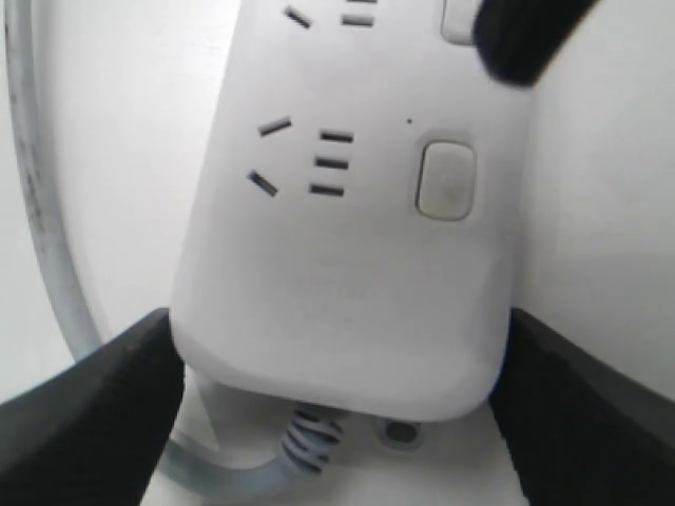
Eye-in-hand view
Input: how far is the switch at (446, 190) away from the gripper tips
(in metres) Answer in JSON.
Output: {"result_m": 0.047}
